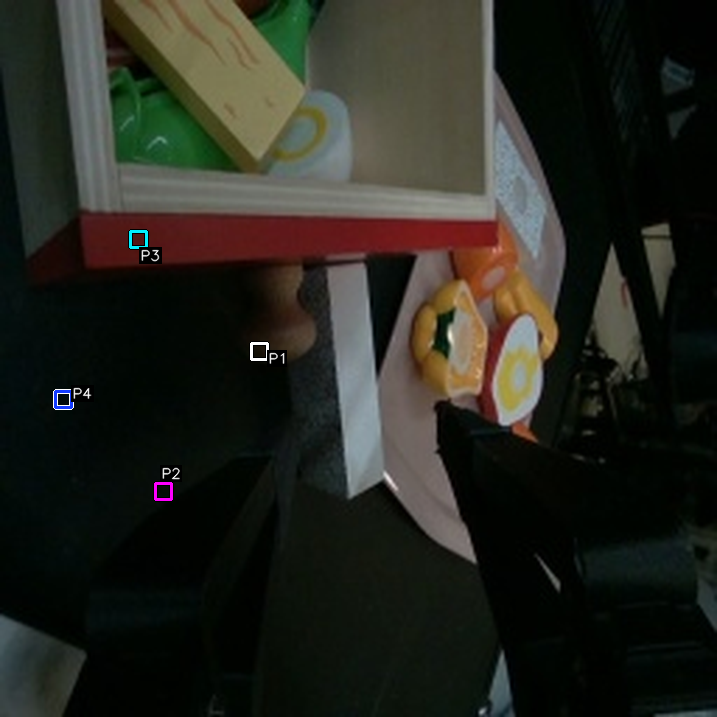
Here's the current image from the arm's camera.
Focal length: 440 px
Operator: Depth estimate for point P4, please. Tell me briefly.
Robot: I'd estimate 13.7 cm.
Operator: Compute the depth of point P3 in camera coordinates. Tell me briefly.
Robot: Looks like 7.0 cm.
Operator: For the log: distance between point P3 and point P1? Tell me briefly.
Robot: Approximately 5.7 cm.
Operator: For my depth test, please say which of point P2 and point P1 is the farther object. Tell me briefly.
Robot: The farther one is point P2.
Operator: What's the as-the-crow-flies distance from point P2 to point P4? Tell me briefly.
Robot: It comes to 4.1 cm.
